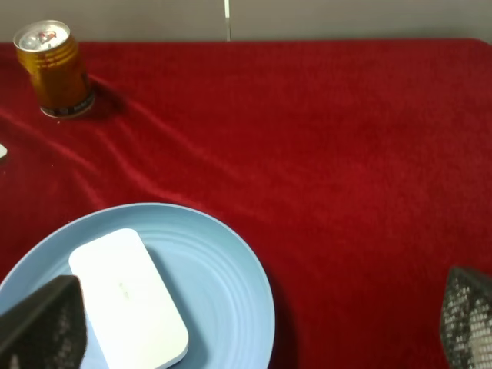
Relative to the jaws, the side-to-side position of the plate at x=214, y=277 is 2.4 centimetres to the left.
